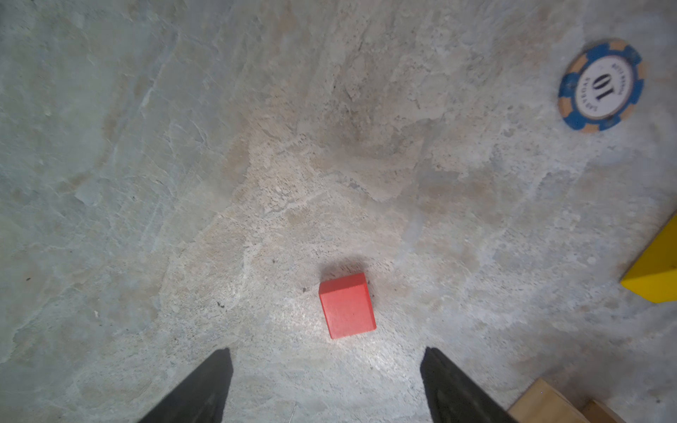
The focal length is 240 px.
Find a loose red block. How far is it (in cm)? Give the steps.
Location: (347, 306)
Edges: (323, 311), (370, 300)
Apparent size = sqrt((370 - 323)^2 + (311 - 300)^2) = 48 px
Actual size ≈ 2.9 cm
Distance from the camera = focal length * actual size / apparent size = 240 * 2.9 / 48 = 14.5 cm
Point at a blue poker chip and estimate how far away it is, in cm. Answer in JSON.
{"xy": [600, 85], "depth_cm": 12.4}
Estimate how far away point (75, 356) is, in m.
0.18
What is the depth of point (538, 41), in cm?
12.2
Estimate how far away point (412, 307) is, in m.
0.16
